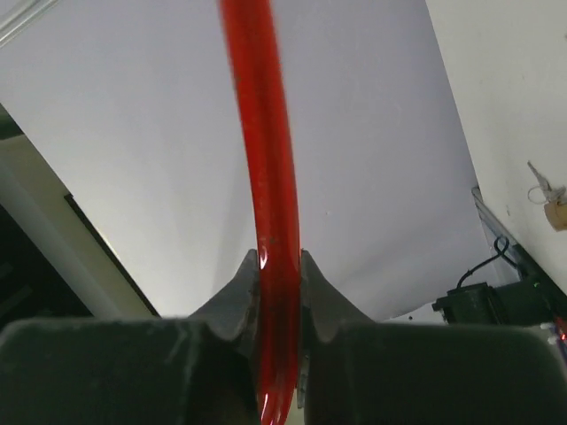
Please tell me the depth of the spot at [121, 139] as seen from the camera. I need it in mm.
Roughly 810mm.

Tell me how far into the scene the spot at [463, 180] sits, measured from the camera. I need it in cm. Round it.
It's 73cm away.

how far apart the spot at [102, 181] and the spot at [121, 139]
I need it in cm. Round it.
Straight line: 14cm.

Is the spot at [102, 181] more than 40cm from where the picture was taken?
Yes.

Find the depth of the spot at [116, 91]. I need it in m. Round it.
The camera is 0.76m from the spot at [116, 91].

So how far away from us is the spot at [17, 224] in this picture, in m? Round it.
The camera is 1.79m from the spot at [17, 224].

